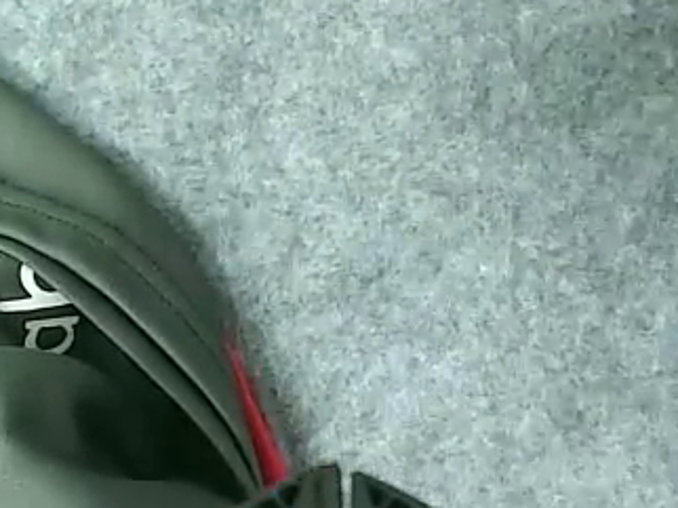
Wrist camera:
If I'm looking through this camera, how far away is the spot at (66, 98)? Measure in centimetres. ~27 cm
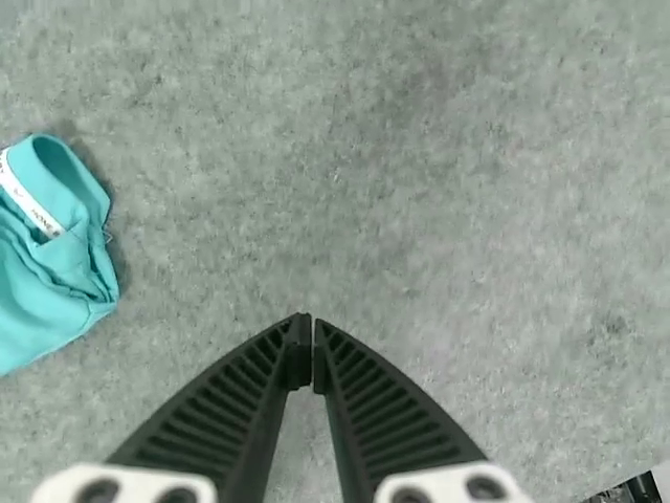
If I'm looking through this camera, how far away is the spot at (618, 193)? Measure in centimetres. ~30 cm
